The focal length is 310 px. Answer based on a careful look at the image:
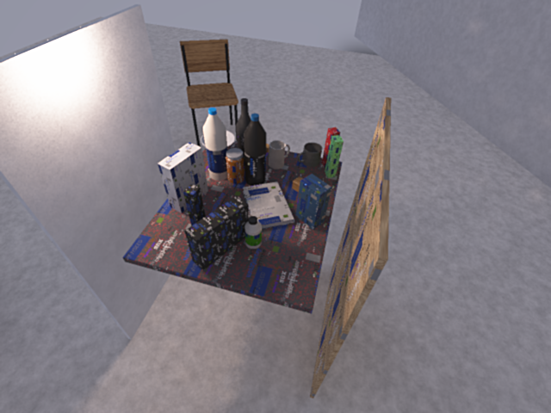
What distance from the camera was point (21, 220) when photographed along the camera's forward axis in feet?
7.465

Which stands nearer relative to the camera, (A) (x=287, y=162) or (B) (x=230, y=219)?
(B) (x=230, y=219)

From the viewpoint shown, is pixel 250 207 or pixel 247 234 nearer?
pixel 247 234

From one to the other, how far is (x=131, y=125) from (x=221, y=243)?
0.719 m

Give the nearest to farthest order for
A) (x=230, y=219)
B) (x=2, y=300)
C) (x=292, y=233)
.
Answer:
(x=230, y=219) → (x=292, y=233) → (x=2, y=300)

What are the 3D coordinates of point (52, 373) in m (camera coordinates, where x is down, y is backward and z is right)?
(0.867, -1.581, -1.152)

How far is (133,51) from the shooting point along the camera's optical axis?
123.1cm

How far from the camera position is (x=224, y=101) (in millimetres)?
2725

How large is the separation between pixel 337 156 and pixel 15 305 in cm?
205.0

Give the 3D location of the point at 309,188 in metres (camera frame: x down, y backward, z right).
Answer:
(-0.064, -1.051, 0.117)

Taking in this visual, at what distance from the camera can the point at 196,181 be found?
3.878ft

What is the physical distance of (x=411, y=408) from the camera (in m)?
1.541

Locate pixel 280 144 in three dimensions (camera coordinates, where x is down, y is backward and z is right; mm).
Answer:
(-278, -1381, 21)

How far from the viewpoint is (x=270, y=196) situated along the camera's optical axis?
1.241 m

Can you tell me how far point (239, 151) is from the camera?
124.6 cm

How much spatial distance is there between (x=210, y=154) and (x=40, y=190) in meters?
0.575

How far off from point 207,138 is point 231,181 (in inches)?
8.54

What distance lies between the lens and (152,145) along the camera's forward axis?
1.505 metres

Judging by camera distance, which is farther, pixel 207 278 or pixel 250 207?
pixel 250 207

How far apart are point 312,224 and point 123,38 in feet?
3.312

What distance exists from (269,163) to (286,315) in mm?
970

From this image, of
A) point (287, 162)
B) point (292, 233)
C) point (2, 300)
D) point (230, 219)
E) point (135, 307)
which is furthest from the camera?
point (2, 300)

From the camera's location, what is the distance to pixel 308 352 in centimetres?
170.8
